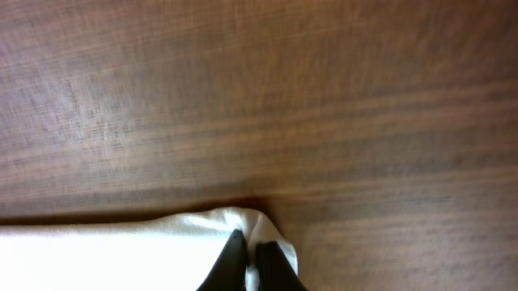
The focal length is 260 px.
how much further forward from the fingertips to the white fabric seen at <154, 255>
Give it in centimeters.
0.9
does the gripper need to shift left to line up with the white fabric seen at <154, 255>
Yep
